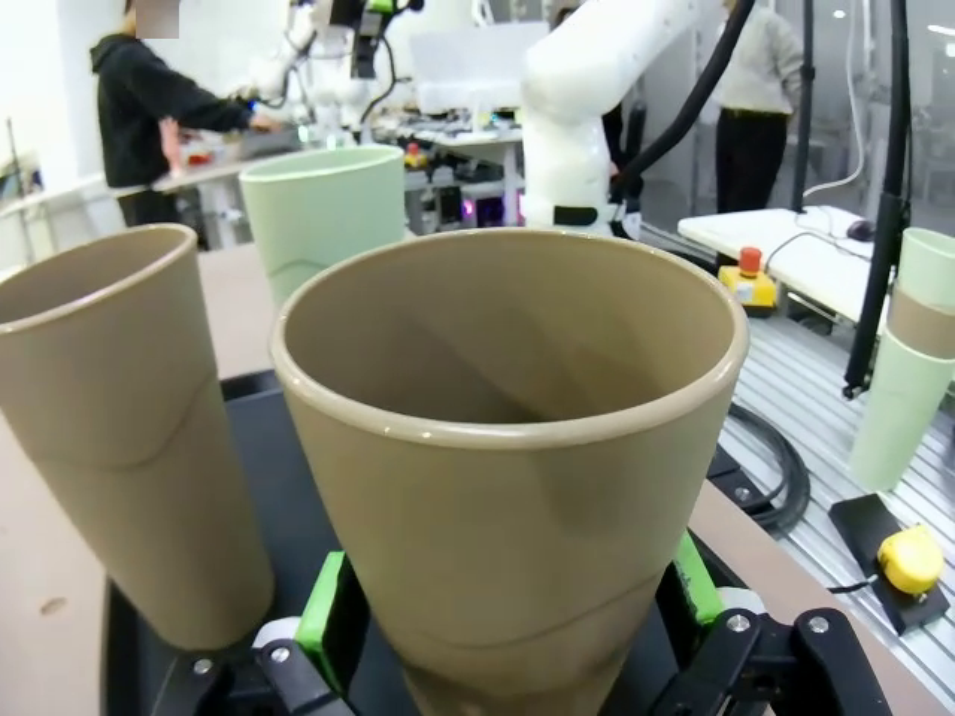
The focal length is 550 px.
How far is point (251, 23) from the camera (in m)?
3.557
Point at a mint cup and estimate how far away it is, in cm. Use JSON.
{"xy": [321, 203], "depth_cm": 23.3}
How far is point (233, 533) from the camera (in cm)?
17.7
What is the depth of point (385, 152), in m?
0.281
